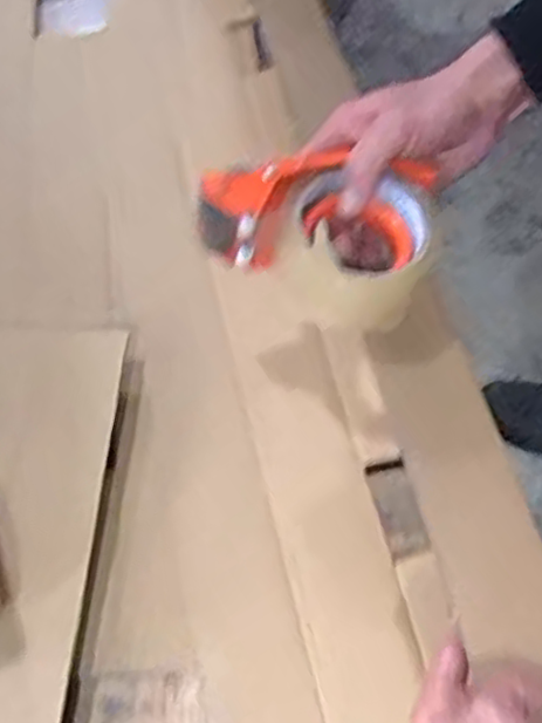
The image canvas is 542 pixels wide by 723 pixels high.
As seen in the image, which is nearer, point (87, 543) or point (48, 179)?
point (87, 543)

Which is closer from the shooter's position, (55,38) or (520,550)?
(520,550)

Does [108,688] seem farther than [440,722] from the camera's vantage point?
Yes

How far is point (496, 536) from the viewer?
0.553 m

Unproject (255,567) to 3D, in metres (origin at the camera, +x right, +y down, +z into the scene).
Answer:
(-0.012, 0.154, 0.588)

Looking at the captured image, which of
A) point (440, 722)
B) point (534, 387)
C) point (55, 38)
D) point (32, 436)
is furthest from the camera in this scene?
point (534, 387)

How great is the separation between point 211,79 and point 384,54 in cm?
76.9

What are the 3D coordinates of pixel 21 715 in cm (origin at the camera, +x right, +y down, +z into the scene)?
(-17.1, 24.1, 53.0)

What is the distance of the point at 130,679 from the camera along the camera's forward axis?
54.7cm

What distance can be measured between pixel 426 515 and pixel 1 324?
36.3cm

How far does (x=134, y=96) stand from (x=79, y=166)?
9.8 centimetres

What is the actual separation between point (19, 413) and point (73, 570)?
12.9 cm

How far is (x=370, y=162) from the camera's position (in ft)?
1.542

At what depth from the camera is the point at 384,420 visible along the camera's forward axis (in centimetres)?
58.5

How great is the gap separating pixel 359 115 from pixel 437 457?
9.72 inches

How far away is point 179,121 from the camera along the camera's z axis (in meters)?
0.858

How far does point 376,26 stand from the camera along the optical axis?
151.5 cm

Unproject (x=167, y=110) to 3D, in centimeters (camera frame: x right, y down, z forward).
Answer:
(-11.3, -27.3, 84.6)

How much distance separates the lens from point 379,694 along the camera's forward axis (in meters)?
0.555

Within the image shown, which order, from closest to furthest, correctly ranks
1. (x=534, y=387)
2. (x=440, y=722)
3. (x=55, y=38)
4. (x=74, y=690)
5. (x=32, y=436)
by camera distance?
1. (x=440, y=722)
2. (x=74, y=690)
3. (x=32, y=436)
4. (x=55, y=38)
5. (x=534, y=387)

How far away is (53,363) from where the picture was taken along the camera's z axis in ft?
2.020

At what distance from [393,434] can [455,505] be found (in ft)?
0.217

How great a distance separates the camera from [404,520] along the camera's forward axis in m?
0.596
